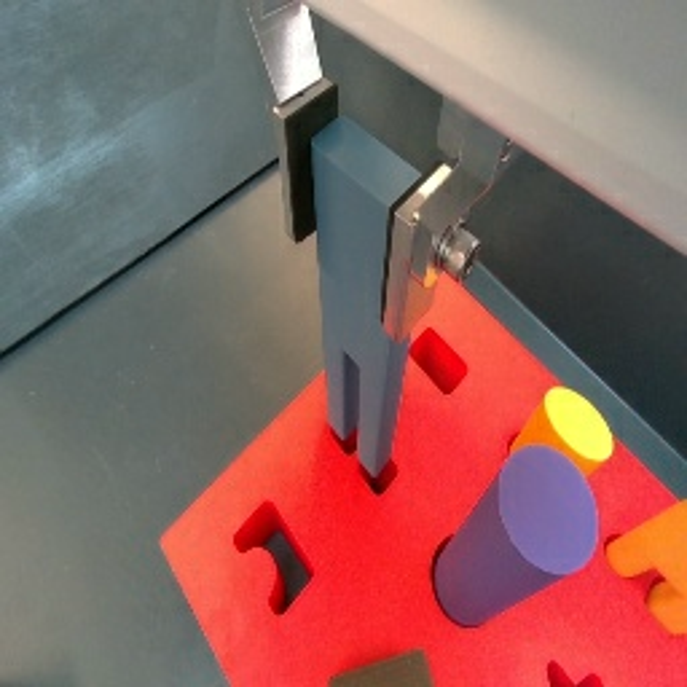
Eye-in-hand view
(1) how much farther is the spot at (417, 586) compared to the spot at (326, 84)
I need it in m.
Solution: About 0.083 meters further away.
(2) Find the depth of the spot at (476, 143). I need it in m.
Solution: 0.101 meters from the camera.
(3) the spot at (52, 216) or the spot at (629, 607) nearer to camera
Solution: Going with the spot at (629, 607).
